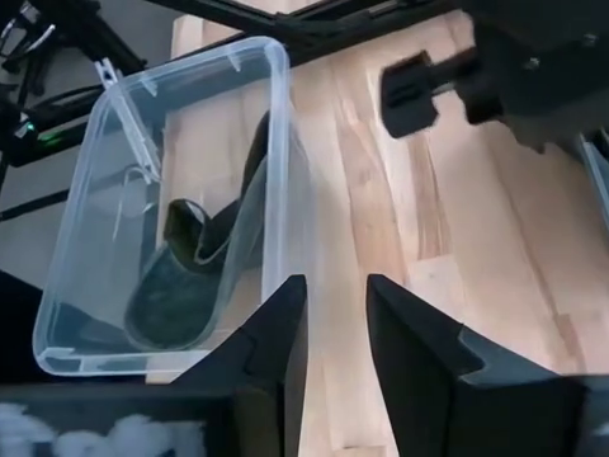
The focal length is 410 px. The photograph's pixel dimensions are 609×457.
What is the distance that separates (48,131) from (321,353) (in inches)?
21.22

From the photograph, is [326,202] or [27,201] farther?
[27,201]

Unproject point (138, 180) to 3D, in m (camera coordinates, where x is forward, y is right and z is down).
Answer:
(0.433, -0.173, -0.050)

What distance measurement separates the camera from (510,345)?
1.034 feet

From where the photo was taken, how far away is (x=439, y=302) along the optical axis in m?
0.346

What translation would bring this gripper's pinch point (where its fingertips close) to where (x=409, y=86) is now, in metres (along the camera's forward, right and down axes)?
(0.136, 0.051, -0.102)

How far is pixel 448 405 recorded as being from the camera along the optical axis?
0.061 meters

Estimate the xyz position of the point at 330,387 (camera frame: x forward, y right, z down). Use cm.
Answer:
(35.0, 2.2, 13.5)

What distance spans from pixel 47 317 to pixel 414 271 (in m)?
0.290

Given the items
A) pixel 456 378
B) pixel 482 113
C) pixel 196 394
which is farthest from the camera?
pixel 482 113

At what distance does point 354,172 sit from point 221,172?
0.163m

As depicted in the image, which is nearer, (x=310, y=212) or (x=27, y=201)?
(x=310, y=212)

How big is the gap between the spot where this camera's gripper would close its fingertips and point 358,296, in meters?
0.270

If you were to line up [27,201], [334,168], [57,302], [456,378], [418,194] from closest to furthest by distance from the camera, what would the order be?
[456,378] → [57,302] → [418,194] → [334,168] → [27,201]

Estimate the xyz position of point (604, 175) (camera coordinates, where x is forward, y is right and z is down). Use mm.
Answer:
(294, 215, -38)

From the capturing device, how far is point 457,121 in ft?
1.335

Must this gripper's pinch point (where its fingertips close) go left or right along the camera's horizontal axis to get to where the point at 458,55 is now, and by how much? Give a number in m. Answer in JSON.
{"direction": "right", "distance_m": 0.078}

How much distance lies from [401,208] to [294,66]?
0.244 meters

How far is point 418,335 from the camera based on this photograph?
0.235ft

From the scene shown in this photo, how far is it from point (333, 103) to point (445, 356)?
1.435 ft

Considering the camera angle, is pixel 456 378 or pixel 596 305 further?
pixel 596 305

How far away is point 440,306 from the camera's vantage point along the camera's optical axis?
0.344 meters

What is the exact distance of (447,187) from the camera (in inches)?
15.10

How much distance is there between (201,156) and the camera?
0.512 m

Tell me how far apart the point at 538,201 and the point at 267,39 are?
0.262 metres

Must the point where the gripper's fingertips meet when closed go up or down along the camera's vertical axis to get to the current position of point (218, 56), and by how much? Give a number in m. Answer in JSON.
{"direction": "up", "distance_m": 0.160}

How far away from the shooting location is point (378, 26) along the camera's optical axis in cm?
47.6
